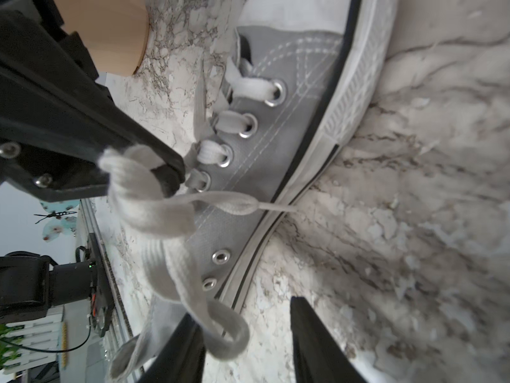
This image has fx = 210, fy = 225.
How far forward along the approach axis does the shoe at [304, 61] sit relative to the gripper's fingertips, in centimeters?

About 3.1 centimeters along the axis.

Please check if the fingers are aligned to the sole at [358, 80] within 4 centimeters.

no

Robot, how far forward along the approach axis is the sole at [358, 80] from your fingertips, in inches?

Still 1.2 inches.

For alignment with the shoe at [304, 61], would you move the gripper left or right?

That's right.

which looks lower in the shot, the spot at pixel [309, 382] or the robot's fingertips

In the shot, the spot at pixel [309, 382] appears lower than the robot's fingertips.

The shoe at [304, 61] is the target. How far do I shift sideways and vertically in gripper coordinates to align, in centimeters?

Move 2.2 centimeters right and 9.2 centimeters up.

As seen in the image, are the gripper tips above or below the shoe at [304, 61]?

In the image, the gripper tips are below the shoe at [304, 61].

